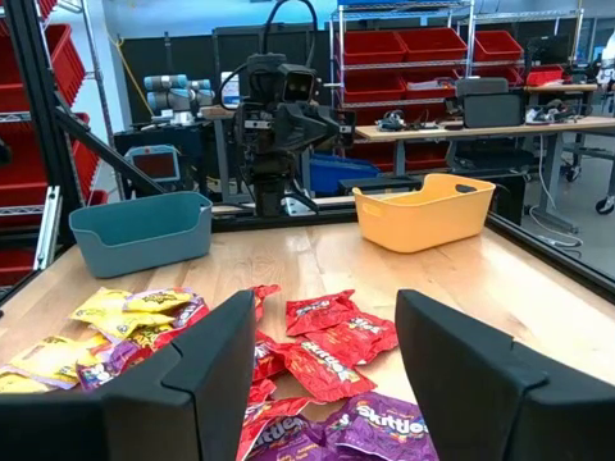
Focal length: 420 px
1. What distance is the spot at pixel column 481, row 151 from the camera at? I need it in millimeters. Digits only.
2753
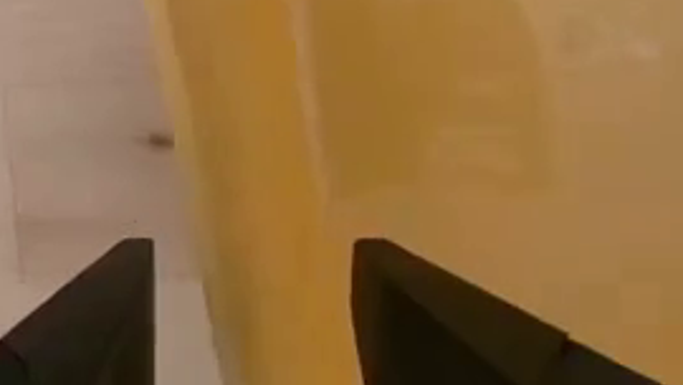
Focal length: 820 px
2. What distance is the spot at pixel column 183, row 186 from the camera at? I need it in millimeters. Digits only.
177
